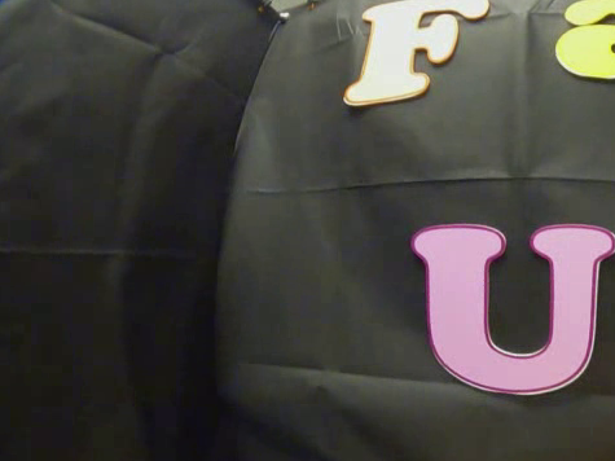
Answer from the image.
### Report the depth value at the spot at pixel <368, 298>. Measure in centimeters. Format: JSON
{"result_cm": 67.3}

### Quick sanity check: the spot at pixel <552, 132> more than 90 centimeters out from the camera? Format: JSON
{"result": false}

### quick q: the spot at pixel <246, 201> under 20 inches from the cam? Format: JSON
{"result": false}

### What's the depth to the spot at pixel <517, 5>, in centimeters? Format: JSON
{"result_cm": 62.4}

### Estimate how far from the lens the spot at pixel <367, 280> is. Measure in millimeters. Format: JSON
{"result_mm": 679}

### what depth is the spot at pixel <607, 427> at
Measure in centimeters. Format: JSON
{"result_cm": 41.9}

